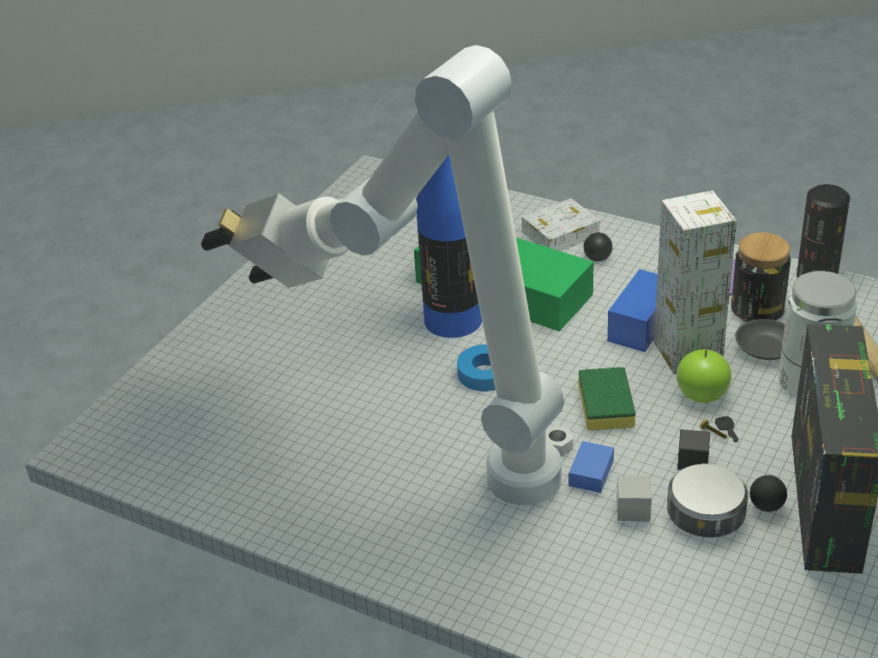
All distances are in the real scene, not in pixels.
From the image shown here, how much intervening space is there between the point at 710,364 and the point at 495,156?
450 millimetres

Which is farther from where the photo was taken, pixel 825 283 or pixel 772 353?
pixel 772 353

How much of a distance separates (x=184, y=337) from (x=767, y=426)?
2.452 feet

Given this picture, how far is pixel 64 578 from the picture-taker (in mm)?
2606

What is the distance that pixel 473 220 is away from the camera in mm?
1342

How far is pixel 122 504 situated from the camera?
1.56 meters

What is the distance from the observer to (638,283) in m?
1.76

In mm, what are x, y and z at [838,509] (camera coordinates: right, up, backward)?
(398, -180, -1371)

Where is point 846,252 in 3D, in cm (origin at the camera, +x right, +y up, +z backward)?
(98.0, 18.5, -331.4)

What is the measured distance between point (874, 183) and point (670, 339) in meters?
2.09

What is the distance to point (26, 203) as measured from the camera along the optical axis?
368.2 centimetres

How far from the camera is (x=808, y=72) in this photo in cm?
403.9

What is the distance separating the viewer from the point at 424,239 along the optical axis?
1692mm

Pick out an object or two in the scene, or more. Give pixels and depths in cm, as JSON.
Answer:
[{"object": "nut", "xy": [561, 436], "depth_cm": 160.1}, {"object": "block", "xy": [693, 448], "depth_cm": 153.6}]

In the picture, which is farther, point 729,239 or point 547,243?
point 547,243

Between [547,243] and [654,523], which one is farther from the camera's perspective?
[547,243]

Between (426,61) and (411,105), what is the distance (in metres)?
0.21

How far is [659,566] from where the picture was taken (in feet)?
4.74
